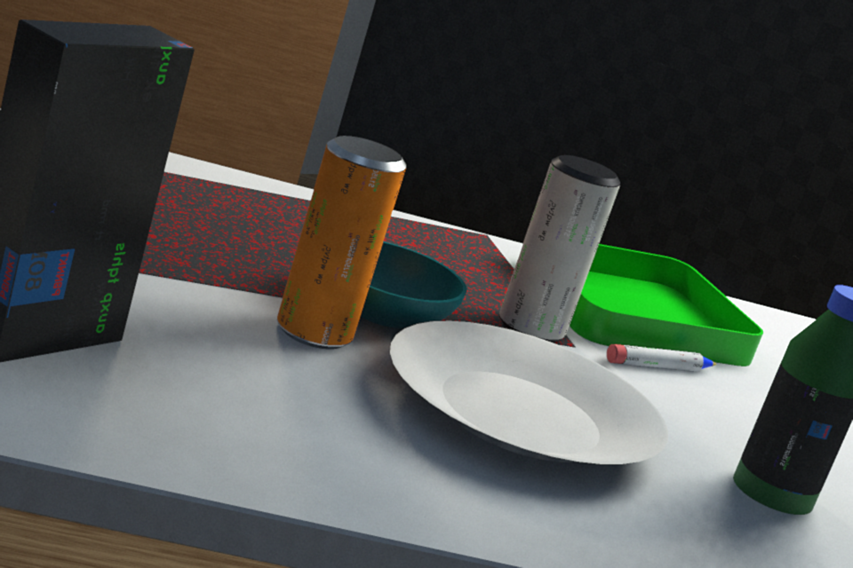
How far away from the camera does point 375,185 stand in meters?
0.931

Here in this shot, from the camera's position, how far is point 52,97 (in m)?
0.767

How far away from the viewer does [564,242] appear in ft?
3.512

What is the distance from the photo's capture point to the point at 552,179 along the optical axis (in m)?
1.069

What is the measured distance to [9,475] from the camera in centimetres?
73.6

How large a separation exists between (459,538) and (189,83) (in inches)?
71.98

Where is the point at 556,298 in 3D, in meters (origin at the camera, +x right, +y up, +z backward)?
(0.096, -0.011, -1.086)

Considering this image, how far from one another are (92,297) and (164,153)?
0.309 feet

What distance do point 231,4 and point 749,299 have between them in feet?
5.022

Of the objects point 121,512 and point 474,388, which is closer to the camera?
point 121,512

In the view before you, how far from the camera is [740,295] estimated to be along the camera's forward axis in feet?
11.300

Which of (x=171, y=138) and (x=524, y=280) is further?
(x=524, y=280)

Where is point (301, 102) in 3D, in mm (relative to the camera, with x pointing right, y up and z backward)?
(-215, 313, -2536)

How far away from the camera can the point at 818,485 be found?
951 millimetres

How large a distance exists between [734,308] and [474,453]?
422 mm

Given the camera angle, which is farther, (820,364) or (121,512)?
(820,364)

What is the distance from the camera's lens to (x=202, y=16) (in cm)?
246.7
